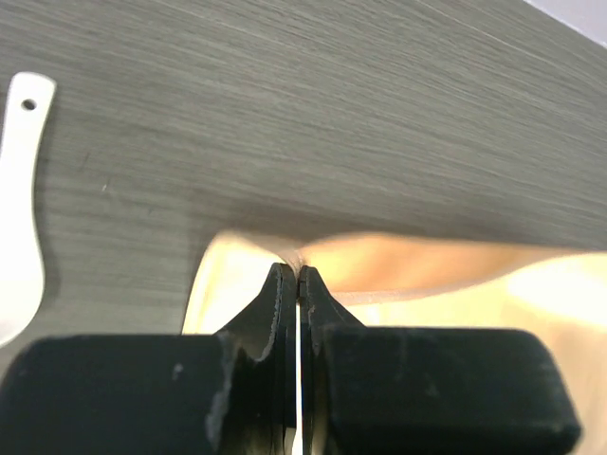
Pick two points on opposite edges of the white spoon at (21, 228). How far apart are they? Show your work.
Actual span ≈ 13.5 cm
Edge pixels: (15, 336), (30, 73)
Apparent span = sqrt((30 - 15)^2 + (336 - 73)^2) = 263 px
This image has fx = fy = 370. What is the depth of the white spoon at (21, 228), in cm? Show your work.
Depth = focal length * actual span / apparent span = 370 * 13.5 / 263 = 19.0 cm
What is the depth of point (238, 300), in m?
0.24
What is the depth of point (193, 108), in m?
0.22
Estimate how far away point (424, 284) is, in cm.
28.1
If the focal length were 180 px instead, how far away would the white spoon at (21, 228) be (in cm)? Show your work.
Depth = focal length * actual span / apparent span = 180 * 13.5 / 263 = 9.2 cm
